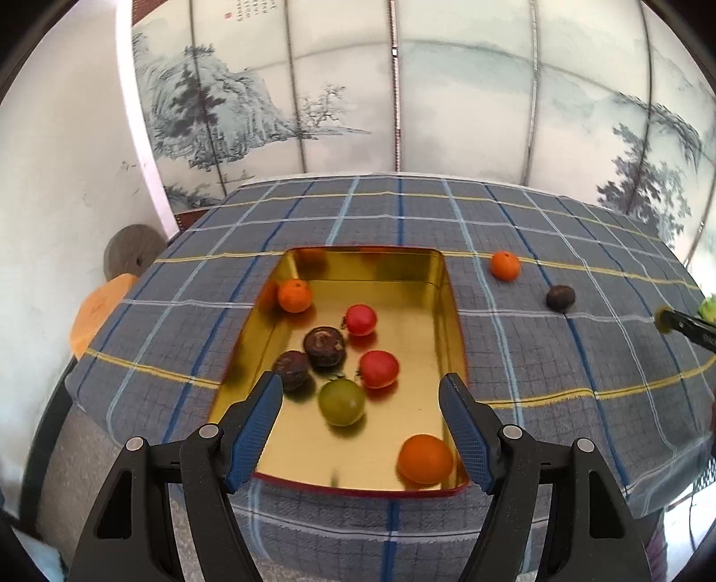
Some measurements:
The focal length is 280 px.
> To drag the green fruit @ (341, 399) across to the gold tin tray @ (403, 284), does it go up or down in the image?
Up
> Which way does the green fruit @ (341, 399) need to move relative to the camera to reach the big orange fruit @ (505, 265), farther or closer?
Farther
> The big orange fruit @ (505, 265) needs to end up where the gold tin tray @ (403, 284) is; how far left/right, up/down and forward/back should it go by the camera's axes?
0.125m left / 0.023m down / 0.019m forward
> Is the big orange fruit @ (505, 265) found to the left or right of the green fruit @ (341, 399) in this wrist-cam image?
Right
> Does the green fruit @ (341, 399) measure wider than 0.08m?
Nope
